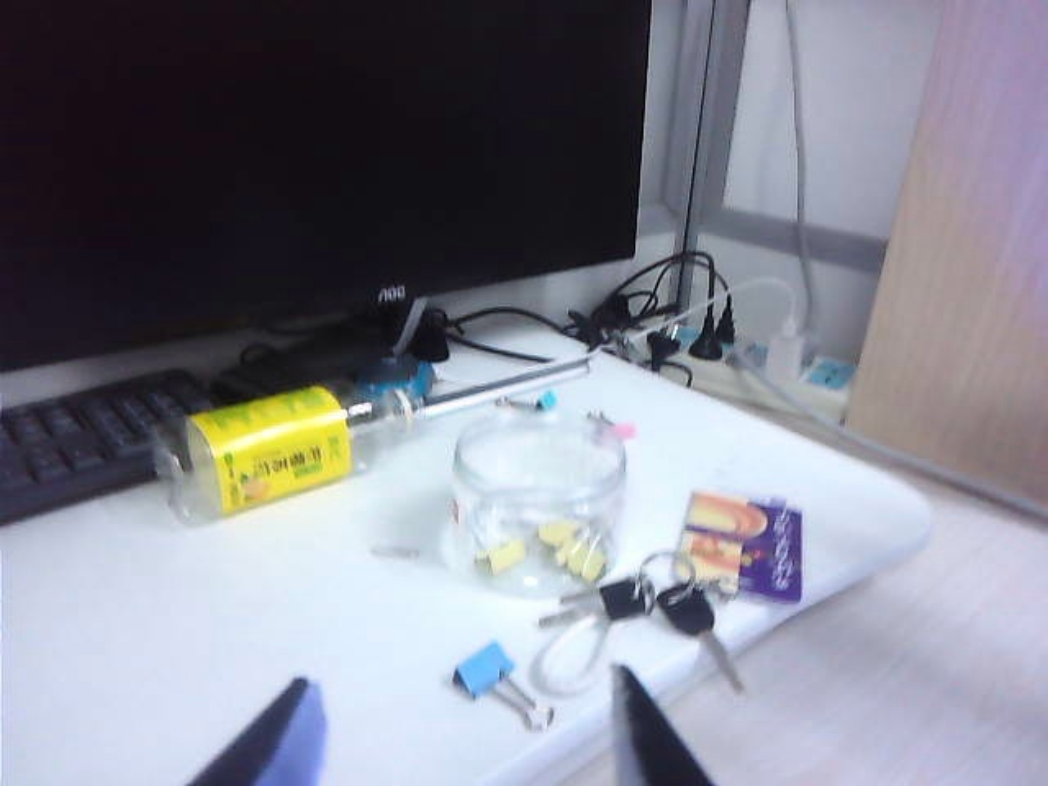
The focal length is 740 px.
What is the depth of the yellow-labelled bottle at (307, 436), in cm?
47.2
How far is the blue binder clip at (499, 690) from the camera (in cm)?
33.5
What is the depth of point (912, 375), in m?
0.650
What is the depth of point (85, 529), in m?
0.445
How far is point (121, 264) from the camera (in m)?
0.473
